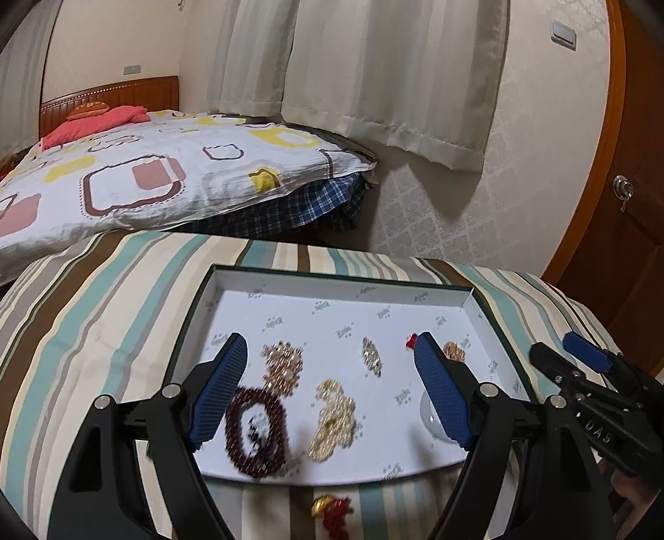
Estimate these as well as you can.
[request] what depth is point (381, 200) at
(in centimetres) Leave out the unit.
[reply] 98.4
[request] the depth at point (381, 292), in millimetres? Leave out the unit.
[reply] 309
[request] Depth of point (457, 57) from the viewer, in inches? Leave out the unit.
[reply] 19.4
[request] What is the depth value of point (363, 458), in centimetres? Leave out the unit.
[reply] 16.5
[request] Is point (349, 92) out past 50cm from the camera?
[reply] Yes
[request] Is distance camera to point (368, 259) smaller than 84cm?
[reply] Yes
